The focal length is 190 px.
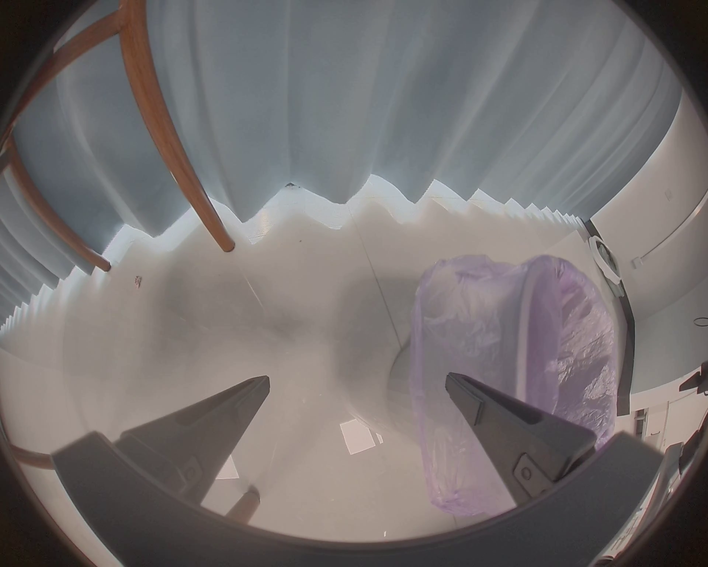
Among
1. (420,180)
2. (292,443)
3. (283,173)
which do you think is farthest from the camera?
(420,180)

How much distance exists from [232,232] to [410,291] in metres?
0.379

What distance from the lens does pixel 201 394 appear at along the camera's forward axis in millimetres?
221

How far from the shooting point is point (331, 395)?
260mm

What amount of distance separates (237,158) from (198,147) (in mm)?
68

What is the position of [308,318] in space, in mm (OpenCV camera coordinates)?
(-73, 55, 305)

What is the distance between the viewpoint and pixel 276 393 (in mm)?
247

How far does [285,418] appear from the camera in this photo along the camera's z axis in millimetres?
234

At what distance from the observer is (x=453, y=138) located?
0.281 m

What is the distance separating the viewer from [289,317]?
29.9cm

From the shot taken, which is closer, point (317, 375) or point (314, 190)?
point (317, 375)

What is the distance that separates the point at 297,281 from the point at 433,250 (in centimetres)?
31.8

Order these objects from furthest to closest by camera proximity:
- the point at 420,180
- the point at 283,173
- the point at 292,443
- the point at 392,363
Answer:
1. the point at 420,180
2. the point at 283,173
3. the point at 392,363
4. the point at 292,443

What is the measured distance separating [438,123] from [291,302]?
42.1 cm

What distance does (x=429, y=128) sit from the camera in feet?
0.953

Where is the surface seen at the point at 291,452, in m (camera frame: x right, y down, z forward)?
(-0.090, 0.243, 0.213)

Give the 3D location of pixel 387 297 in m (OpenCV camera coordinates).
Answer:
(0.063, 0.025, 0.350)

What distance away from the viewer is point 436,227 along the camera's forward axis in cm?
47.4

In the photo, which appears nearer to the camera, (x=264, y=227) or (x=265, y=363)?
(x=265, y=363)

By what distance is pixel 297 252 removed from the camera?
35.2 centimetres

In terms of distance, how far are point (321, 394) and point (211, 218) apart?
1.038 feet

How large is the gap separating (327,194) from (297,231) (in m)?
0.097

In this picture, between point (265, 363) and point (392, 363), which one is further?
point (392, 363)
